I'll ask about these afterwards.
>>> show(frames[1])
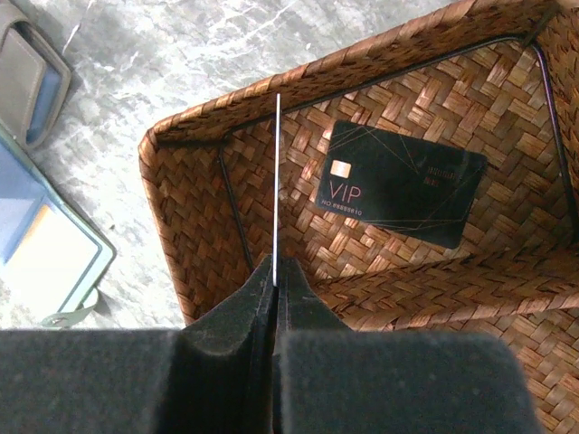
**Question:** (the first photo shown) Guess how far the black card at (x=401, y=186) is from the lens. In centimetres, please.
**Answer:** 22.3

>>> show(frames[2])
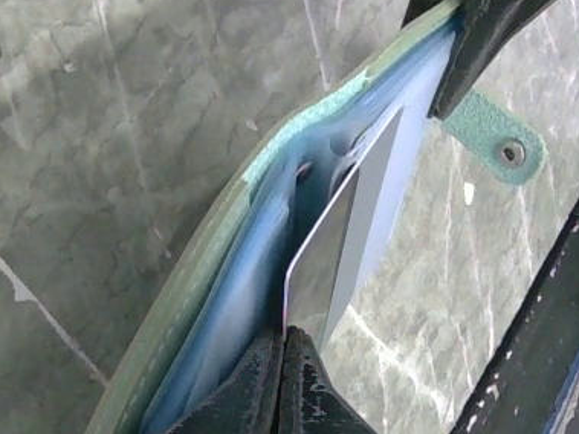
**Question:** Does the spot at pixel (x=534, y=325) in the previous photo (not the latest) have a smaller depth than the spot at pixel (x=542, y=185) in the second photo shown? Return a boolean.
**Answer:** true

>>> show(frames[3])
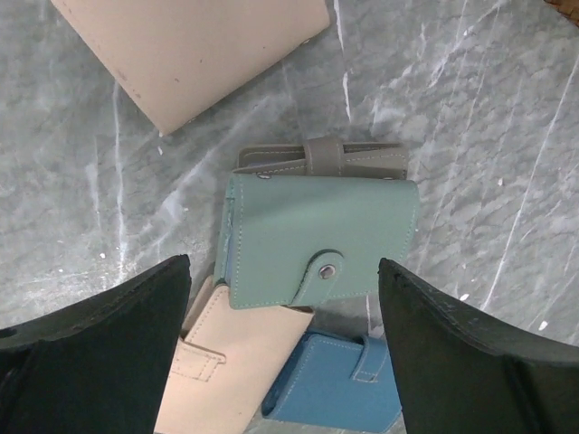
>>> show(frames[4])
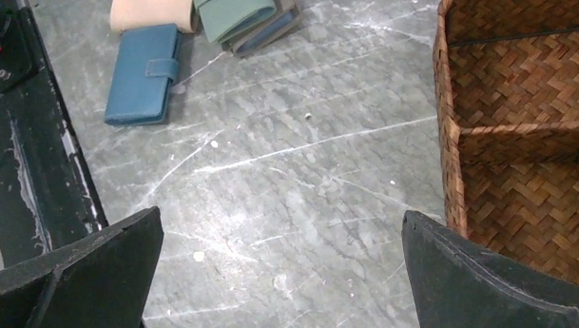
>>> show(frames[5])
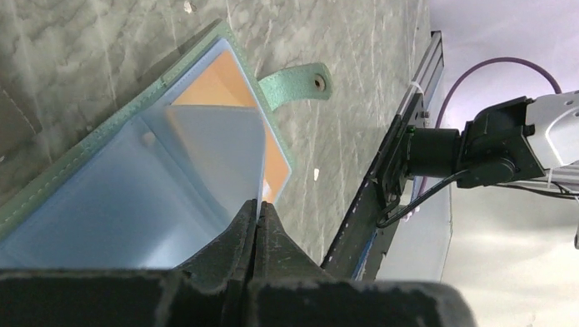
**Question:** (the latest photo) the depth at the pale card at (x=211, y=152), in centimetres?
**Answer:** 16.9

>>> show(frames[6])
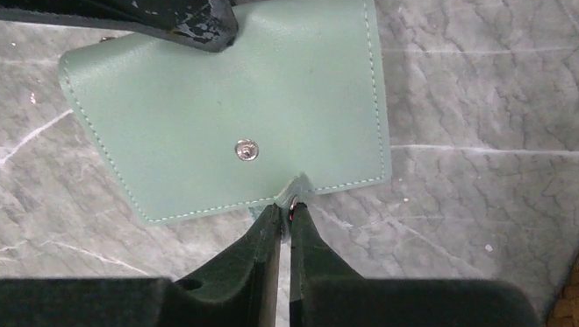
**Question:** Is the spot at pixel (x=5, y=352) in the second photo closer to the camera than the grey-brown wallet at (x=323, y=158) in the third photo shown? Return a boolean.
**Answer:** true

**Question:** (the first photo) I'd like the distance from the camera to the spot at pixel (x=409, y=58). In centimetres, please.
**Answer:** 19.0

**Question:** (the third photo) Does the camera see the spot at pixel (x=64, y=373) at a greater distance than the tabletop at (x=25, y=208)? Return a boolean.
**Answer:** false

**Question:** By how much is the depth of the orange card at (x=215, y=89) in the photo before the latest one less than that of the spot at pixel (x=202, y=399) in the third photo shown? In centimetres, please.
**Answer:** 5.3

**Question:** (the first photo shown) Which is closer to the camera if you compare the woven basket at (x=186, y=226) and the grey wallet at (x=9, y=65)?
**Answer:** woven basket

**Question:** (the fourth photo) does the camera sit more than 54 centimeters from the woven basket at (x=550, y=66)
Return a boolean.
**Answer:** false

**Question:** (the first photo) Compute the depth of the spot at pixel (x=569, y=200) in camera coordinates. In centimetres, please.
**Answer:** 19.4

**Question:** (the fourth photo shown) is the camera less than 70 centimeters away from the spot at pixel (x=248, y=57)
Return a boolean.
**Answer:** true

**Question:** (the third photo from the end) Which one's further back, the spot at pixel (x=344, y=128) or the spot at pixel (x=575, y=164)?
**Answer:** spot at pixel (x=344, y=128)

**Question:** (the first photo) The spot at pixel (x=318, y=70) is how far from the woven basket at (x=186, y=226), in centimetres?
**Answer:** 10.8

